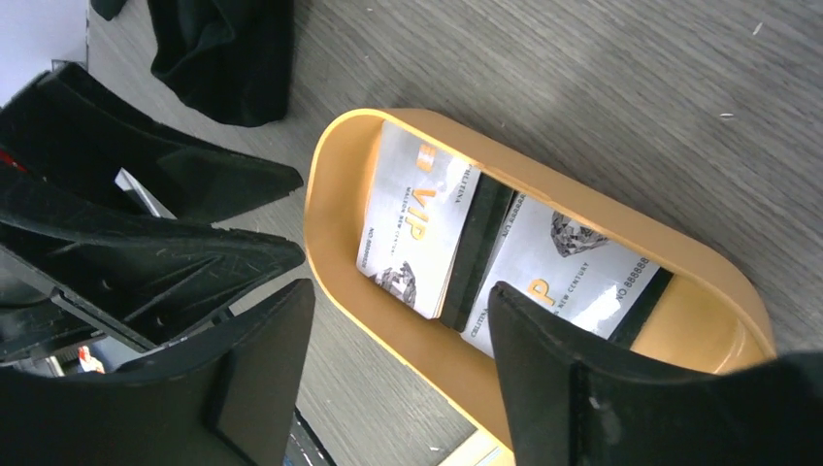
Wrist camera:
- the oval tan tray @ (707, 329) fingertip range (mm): 113
